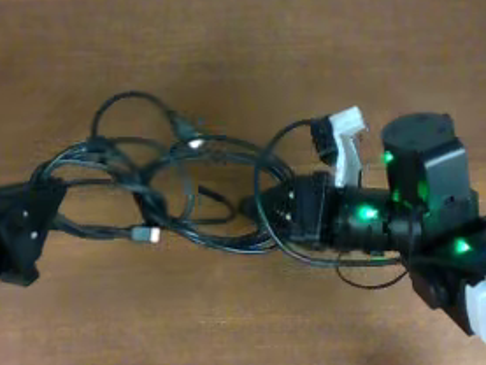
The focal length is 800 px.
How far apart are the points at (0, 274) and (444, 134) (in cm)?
37.4
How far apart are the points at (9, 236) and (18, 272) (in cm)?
3.3
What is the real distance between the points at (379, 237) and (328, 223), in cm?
4.6
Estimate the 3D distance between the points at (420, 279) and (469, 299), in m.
0.045
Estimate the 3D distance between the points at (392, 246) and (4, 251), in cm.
33.2
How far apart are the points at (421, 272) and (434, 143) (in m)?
0.103
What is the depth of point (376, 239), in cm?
70.6
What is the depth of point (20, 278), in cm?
63.2
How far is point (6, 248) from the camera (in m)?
0.618
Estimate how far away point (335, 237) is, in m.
0.725
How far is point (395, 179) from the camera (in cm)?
66.7
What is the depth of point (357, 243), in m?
0.719
